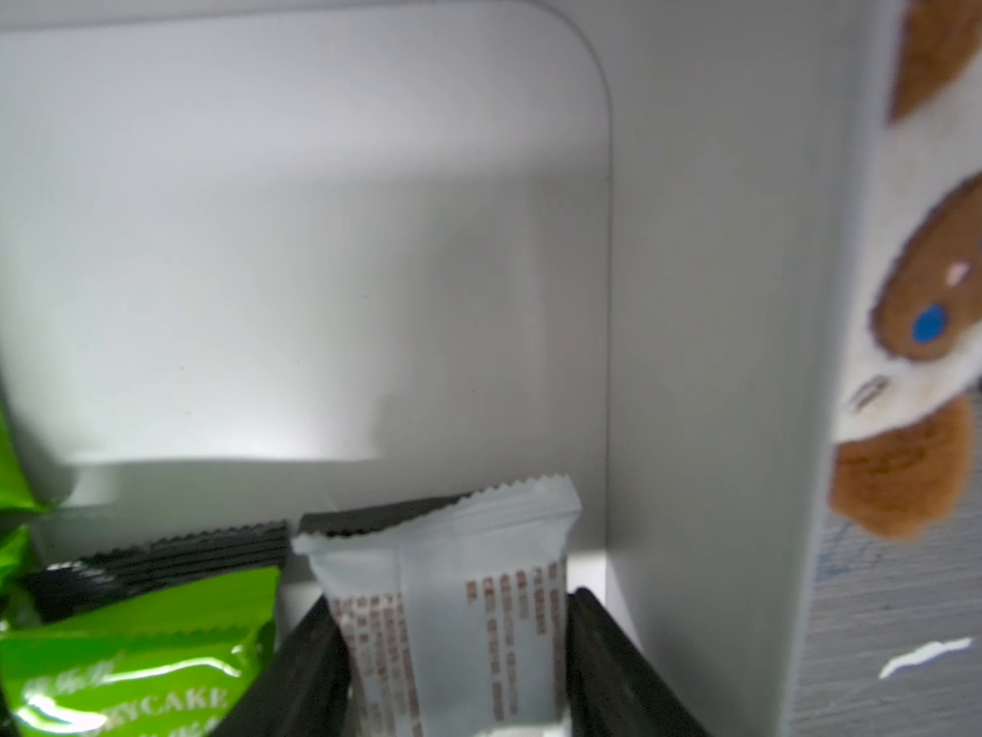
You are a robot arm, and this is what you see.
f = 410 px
If the image is rotated 180 degrees, which side of the plush toy does the green packet at pixel (x=145, y=666) end up on: right or left?
Answer:
Right.
If I want a cropped picture showing the white packet at pixel (x=468, y=646) without the plush toy, should I cut from the left or right side?
Answer:
Right.
If the gripper ignored the item closer to the image's bottom edge, which of the plush toy or the white packet at pixel (x=468, y=646) would it pick?
Answer:
The plush toy.
Which direction, left or right, would the green packet at pixel (x=145, y=666) need to go to end up on the other side of the white packet at pixel (x=468, y=646) as seen by the camera?
Answer:
Right.
